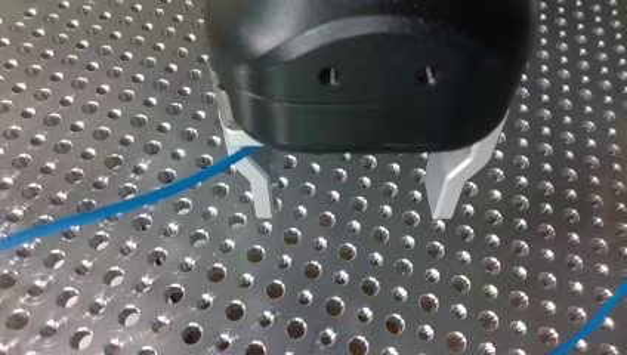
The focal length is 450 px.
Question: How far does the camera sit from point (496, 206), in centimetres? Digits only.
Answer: 24.3

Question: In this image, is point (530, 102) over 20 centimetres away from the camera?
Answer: yes

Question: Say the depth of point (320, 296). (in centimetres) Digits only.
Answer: 20.8

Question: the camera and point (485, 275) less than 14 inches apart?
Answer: yes

